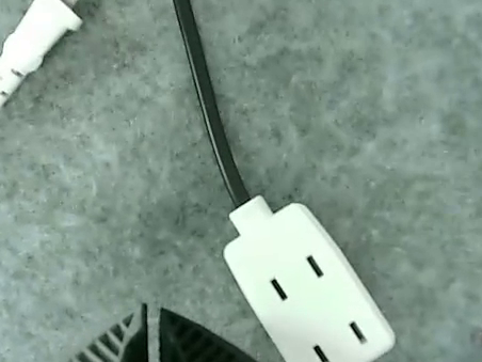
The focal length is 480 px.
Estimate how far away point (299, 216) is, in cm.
12.0
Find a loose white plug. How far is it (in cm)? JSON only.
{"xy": [34, 36], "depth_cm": 11.3}
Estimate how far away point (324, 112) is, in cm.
12.4
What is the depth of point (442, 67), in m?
0.12
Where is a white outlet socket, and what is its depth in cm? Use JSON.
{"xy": [309, 296], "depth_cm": 12.2}
